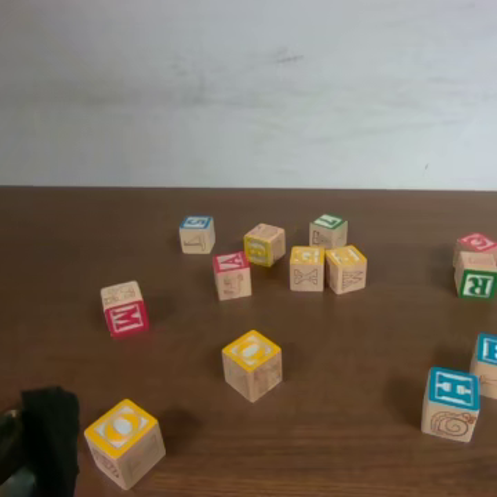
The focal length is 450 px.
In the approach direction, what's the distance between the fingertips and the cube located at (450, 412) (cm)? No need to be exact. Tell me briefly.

Looks like 13 cm.

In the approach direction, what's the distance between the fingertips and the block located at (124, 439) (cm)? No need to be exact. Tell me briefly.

Looks like 10 cm.

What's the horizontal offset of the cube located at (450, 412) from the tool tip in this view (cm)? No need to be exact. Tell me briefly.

Looks like 9 cm to the right.

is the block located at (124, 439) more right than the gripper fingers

No.

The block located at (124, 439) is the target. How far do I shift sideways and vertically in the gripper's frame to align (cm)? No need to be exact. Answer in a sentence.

Shift 10 cm to the left and 13 cm down.

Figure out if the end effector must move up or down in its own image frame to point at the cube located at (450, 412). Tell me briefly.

Down, as the camera sees it.

